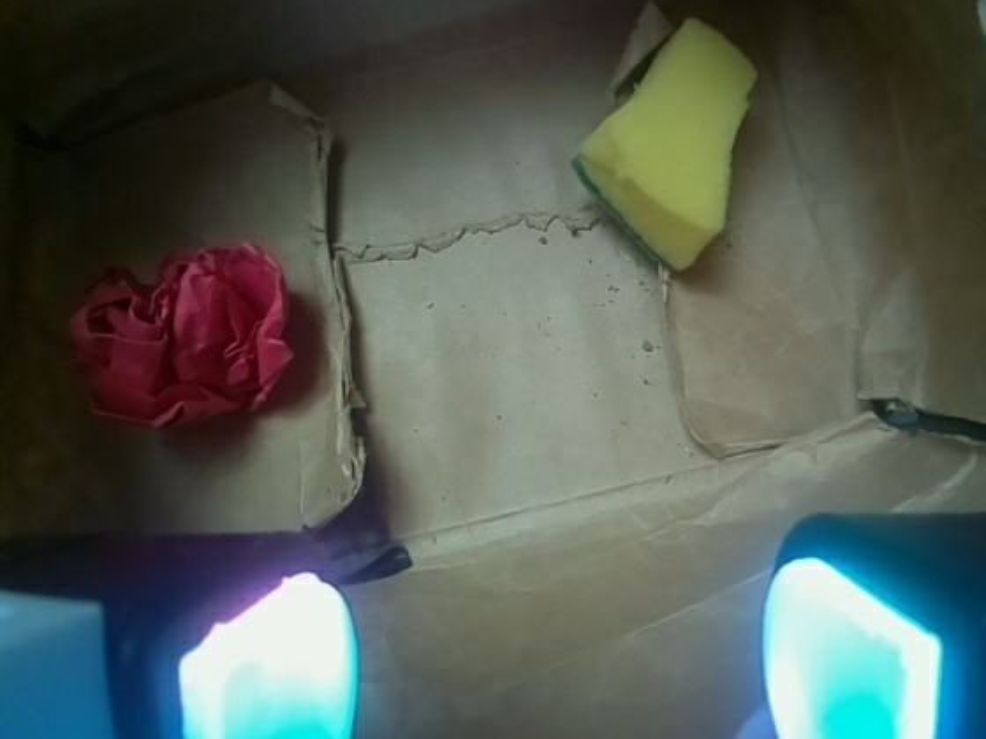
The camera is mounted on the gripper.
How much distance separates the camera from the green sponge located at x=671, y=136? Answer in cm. Around 16.0cm.
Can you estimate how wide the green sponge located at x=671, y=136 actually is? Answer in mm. The green sponge located at x=671, y=136: about 38mm.
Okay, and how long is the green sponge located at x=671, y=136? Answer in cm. It measures roughly 6.1cm.
